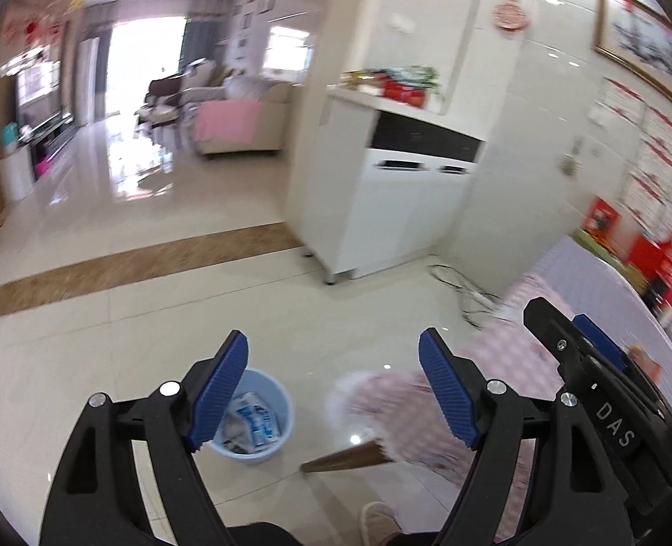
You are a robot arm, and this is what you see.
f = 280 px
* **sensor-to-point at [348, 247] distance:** 4.0 ft
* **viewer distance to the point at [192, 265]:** 4.0 ft
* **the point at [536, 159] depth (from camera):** 3.6 ft
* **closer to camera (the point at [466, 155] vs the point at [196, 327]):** the point at [196, 327]
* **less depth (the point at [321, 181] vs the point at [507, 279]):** the point at [321, 181]
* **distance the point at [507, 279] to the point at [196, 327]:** 5.3 ft
